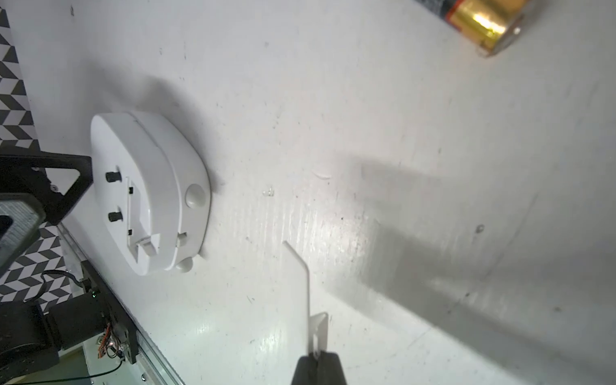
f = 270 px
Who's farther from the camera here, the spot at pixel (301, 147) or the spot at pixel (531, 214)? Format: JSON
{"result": "spot at pixel (301, 147)"}

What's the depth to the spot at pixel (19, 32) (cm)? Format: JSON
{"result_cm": 37.2}

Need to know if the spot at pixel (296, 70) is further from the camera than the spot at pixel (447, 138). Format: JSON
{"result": true}

